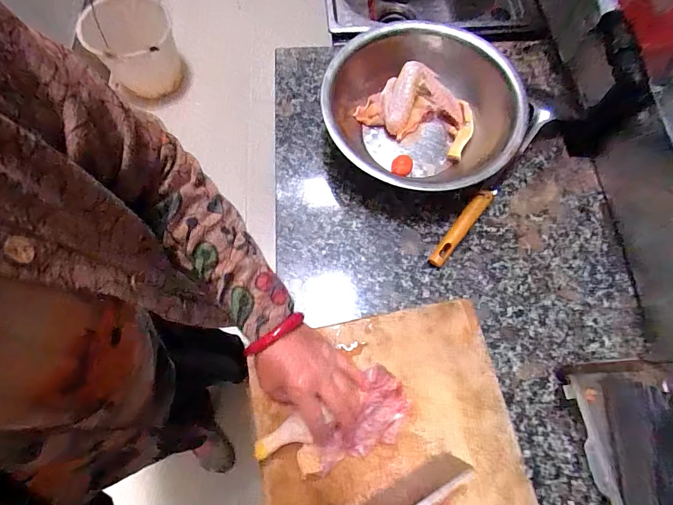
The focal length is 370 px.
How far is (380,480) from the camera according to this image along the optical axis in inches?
16.37

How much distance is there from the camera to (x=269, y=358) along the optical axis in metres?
0.38

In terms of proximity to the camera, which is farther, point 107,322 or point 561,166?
point 561,166

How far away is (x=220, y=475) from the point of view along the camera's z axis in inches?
41.83

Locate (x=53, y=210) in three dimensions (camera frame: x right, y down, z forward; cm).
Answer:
(-16.3, -2.4, 21.4)

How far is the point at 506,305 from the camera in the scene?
1.640 ft

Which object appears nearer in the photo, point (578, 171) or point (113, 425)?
point (113, 425)

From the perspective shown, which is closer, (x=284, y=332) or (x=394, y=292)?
(x=284, y=332)

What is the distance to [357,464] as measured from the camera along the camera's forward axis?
1.374 ft

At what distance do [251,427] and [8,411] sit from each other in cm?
102.8

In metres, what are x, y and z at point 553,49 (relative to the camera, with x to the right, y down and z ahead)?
(0.361, -0.337, 0.615)

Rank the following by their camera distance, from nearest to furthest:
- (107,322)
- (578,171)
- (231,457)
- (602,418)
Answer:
(107,322)
(602,418)
(578,171)
(231,457)

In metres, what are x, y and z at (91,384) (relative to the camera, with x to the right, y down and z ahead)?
(-0.163, 0.088, 0.246)

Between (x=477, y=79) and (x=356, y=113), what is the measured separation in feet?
0.61

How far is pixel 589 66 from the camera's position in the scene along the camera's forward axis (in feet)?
1.75

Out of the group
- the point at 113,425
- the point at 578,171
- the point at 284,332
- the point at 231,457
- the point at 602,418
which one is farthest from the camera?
the point at 231,457

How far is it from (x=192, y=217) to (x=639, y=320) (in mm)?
570

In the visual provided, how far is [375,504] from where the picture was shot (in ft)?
1.34

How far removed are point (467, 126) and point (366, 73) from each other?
0.18 m

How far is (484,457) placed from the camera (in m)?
0.42

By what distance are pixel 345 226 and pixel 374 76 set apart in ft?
0.82

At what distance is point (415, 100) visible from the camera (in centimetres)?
56.3
